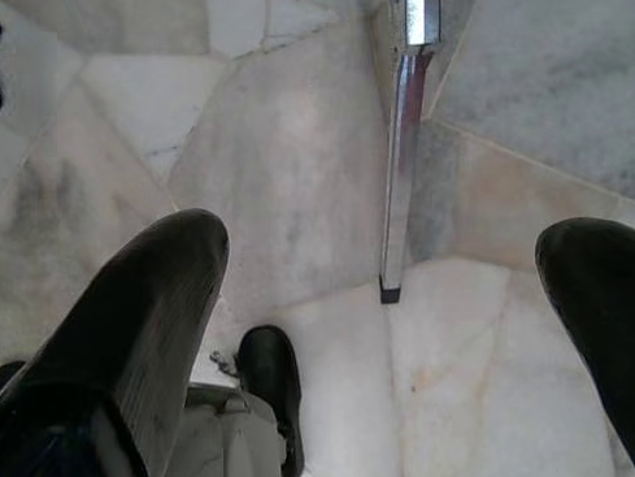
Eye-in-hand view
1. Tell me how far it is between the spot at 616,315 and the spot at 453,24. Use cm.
64.0 centimeters
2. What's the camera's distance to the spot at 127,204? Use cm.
65.4 centimeters
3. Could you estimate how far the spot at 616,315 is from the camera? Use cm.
7.9 centimeters
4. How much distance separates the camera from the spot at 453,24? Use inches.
25.5 inches
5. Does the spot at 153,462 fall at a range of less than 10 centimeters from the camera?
yes
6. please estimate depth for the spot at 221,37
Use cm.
65.7 centimeters
